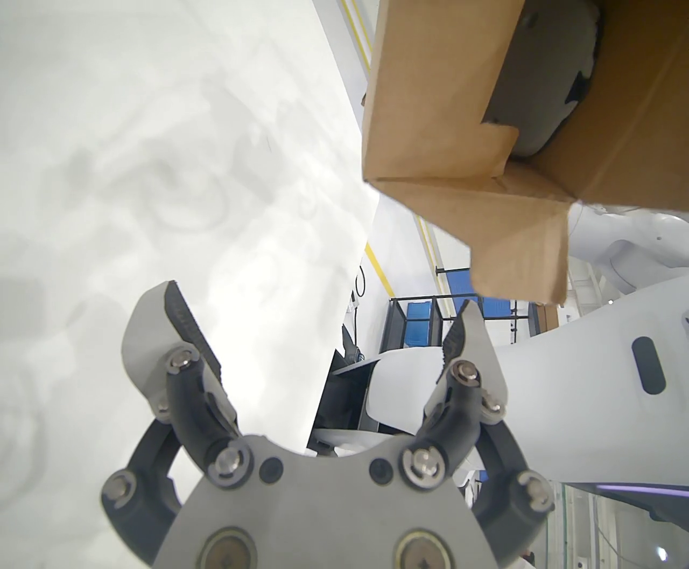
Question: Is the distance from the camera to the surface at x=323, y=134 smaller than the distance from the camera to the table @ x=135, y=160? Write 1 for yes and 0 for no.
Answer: 0

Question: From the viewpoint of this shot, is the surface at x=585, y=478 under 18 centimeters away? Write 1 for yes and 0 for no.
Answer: 0

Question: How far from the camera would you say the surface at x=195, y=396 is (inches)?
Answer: About 2.7 inches.

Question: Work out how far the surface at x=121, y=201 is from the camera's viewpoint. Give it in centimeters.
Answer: About 18.5 centimeters.

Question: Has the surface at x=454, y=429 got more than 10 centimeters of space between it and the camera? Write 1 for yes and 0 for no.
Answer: 0

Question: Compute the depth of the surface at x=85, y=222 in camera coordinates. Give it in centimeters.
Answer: About 16.6 centimeters.

